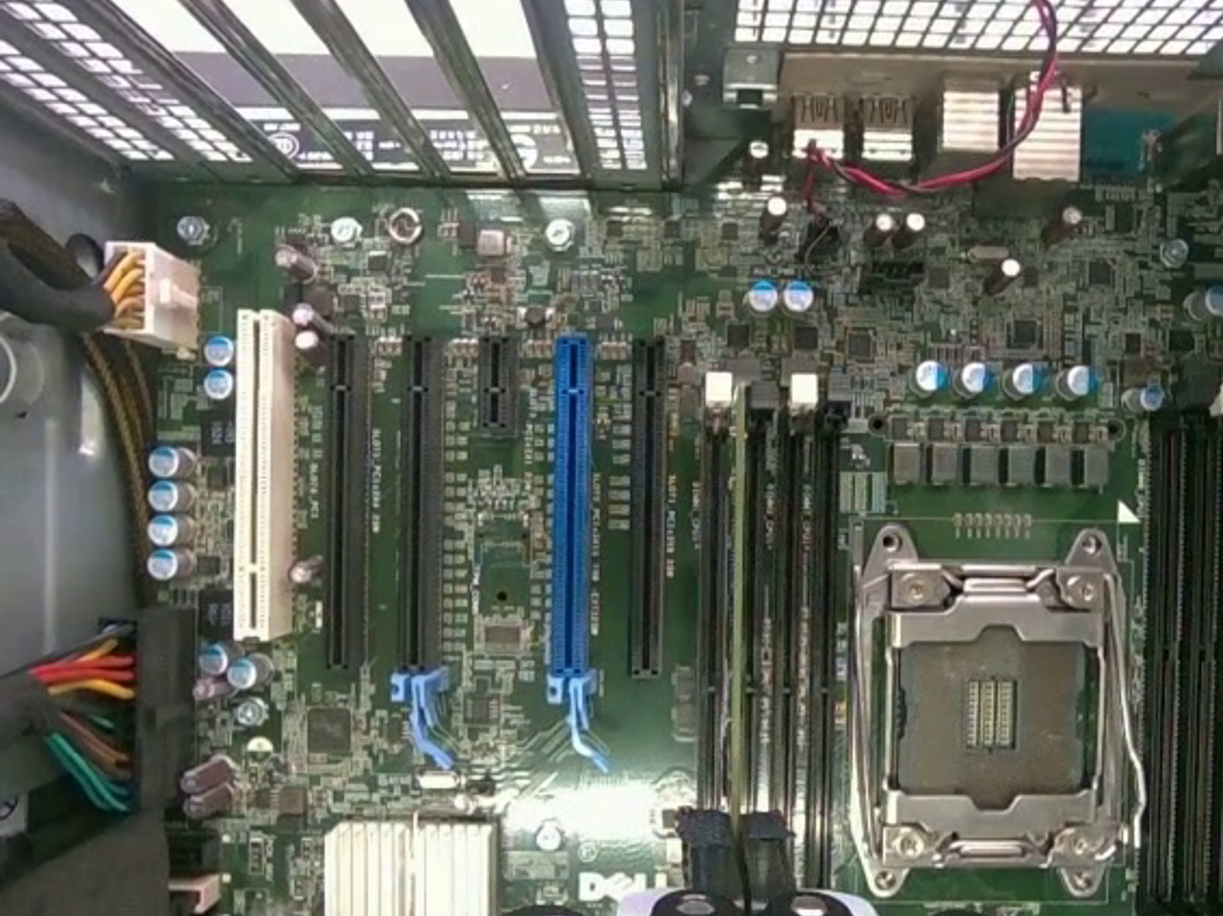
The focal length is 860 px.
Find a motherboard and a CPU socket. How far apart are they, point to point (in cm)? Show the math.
Motherboard: pixel (873, 520), depth ≈ 23.6 cm
CPU socket: pixel (992, 733), depth ≈ 23.5 cm
Difference across the image ≈ 6.7 cm
Depth difference = 23.6 − 23.5 = 0.1 cm
Distance = √(difference across the image² + depth difference²) = √(6.7² + 0.1²) = 6.7 cm
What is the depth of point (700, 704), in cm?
23.5
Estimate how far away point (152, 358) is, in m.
0.23
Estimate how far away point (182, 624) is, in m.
0.23
